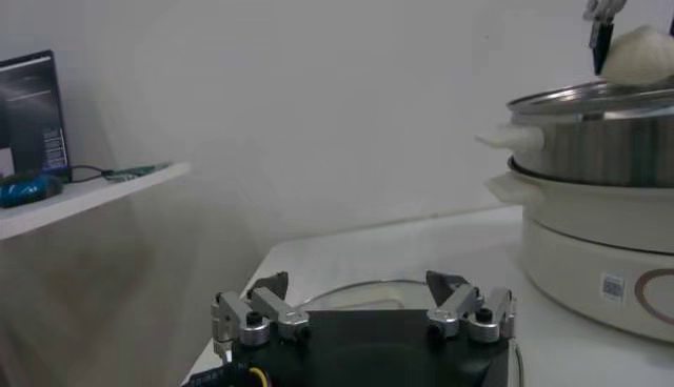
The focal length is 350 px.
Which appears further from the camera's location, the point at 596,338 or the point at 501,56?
the point at 501,56

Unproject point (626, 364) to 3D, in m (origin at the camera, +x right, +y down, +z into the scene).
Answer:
(0.241, 0.138, 0.288)

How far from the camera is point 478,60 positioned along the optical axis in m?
0.638

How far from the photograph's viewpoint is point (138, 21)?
0.692 metres

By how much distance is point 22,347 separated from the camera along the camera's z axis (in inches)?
36.25

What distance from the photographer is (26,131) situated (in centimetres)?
68.0

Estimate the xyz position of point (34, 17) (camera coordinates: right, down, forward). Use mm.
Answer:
(-625, -375, 713)

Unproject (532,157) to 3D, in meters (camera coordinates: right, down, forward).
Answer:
(0.201, -0.043, 0.355)

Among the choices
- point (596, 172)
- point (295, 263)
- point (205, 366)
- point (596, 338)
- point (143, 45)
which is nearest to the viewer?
point (596, 172)

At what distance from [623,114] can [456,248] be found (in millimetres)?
334

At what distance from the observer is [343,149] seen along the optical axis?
70.9 centimetres

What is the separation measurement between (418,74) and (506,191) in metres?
0.360

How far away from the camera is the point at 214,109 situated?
71.7 centimetres

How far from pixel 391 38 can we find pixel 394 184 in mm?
279

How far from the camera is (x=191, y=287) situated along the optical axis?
2.704 feet

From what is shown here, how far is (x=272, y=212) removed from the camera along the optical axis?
75.9cm

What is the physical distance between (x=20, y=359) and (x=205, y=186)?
747 millimetres

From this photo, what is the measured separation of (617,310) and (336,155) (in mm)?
513

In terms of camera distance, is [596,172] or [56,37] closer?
[596,172]

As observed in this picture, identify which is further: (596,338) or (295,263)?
(295,263)

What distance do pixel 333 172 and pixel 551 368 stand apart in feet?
1.668

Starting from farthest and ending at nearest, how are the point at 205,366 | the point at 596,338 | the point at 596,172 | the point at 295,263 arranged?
the point at 295,263, the point at 205,366, the point at 596,338, the point at 596,172

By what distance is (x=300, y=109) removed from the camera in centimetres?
69.8
